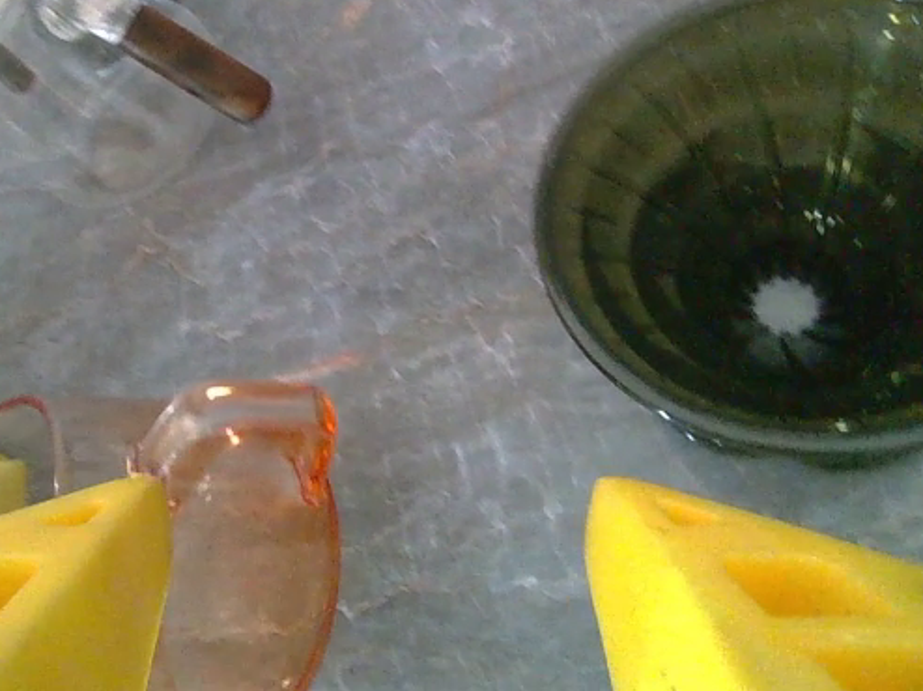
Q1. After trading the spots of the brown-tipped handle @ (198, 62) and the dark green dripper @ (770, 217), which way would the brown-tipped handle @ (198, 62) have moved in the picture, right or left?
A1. right

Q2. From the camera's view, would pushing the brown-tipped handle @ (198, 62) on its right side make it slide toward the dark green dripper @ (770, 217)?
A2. no

